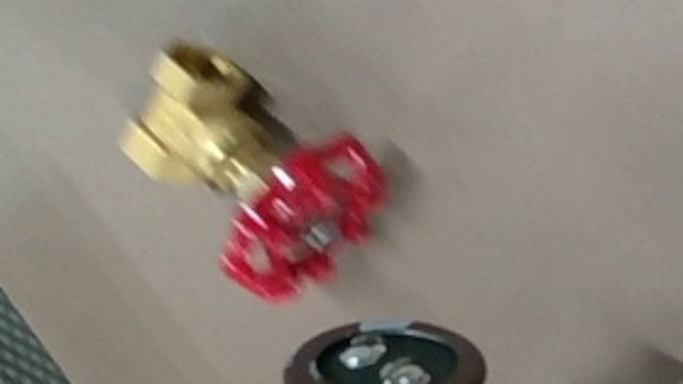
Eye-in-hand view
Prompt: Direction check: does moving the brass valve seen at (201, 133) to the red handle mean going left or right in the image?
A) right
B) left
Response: A

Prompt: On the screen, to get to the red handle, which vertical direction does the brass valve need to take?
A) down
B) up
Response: A

